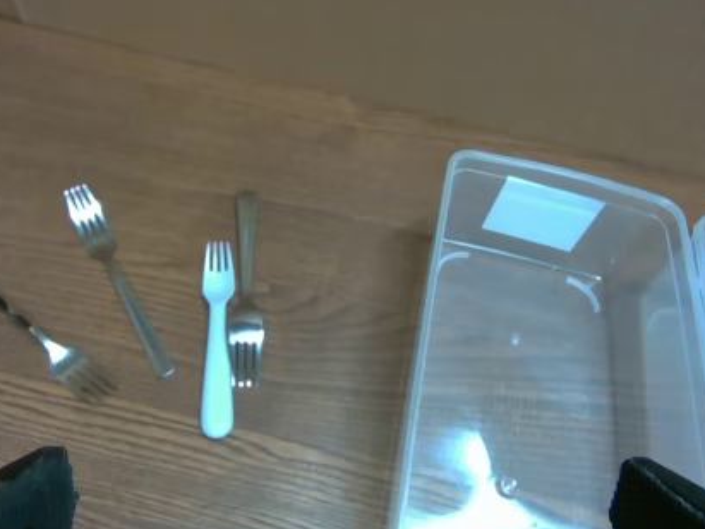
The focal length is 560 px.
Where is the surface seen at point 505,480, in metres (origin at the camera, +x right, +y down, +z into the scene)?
(0.108, 0.153, 0.390)

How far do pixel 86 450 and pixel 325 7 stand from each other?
42.7cm

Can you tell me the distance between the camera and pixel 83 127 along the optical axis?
528 millimetres

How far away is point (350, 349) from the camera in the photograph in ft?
1.421

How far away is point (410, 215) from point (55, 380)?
1.054 ft

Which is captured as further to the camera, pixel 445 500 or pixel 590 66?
pixel 590 66

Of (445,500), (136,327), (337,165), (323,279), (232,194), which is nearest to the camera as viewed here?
(445,500)

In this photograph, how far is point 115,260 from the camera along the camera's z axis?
449 mm

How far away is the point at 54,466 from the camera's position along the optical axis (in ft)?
0.288

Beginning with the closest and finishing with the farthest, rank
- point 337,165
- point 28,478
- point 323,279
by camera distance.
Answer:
point 28,478 → point 323,279 → point 337,165

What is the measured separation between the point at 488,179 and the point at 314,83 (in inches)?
9.83

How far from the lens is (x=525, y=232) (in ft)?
1.582

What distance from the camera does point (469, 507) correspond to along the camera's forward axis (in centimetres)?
37.6

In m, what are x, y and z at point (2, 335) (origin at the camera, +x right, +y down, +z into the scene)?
(-0.256, 0.052, 0.401)

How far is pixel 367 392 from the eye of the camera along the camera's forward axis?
41.4cm

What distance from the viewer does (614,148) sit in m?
0.595

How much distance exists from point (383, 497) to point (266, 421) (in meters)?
0.096

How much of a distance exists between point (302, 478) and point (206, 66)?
1.452 ft

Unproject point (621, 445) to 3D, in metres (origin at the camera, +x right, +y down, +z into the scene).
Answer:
(0.204, 0.137, 0.418)

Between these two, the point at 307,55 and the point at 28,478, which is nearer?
the point at 28,478

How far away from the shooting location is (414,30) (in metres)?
0.530

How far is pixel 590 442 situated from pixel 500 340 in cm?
10.1

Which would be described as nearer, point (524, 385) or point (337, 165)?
point (524, 385)
